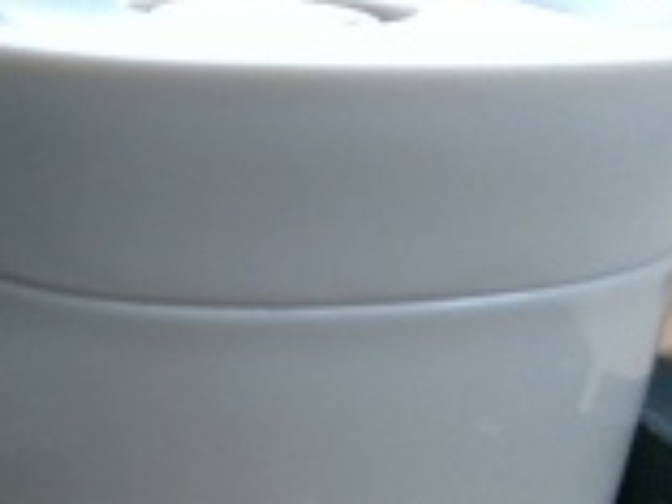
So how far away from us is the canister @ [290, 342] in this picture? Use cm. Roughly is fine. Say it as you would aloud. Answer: six centimetres
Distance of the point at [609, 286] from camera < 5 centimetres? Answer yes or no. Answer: no
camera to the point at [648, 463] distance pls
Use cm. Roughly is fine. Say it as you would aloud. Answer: nine centimetres
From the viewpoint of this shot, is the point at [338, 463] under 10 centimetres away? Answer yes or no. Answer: yes
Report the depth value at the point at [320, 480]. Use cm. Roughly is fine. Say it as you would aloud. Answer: six centimetres
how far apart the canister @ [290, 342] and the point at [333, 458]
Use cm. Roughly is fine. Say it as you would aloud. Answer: one centimetre
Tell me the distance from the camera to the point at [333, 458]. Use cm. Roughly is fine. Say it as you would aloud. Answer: six centimetres
